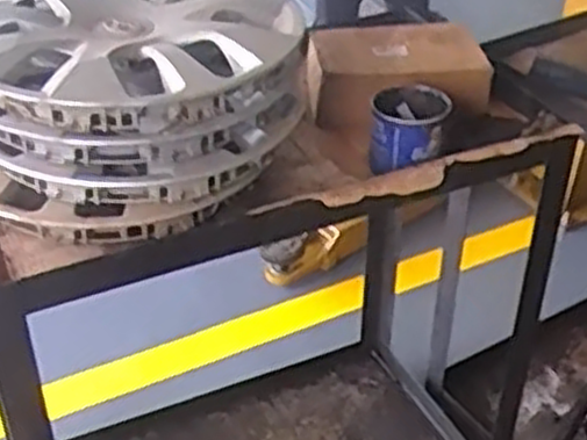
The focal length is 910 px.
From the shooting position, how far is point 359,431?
1.856 m

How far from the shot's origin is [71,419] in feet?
6.530

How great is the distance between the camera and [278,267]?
228.1 cm

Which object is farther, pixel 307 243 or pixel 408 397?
pixel 307 243

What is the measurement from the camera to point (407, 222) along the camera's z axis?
232.9 centimetres

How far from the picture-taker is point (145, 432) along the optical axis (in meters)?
1.832

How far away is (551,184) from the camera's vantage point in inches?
51.50

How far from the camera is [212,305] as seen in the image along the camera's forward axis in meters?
2.203

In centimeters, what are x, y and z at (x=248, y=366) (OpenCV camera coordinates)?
(-10.4, 33.6, 206.5)

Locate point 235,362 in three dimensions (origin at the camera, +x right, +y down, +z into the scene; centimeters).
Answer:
(-13.4, 32.9, 207.4)

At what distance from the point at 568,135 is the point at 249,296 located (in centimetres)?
118.0

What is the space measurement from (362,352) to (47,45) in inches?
46.36

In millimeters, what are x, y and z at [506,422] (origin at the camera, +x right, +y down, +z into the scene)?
(372, 354, 1576)

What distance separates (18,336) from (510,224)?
1.624 m

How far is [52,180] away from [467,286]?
139.9cm

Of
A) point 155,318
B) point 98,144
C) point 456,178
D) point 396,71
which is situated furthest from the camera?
point 155,318

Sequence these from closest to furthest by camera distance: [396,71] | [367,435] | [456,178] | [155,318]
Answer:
[456,178] < [396,71] < [367,435] < [155,318]

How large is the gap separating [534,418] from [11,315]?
1.231m

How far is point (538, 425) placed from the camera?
1860 millimetres

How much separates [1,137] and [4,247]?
0.144 meters

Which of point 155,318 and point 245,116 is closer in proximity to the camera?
point 245,116

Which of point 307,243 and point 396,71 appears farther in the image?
point 307,243

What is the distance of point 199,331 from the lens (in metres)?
2.185
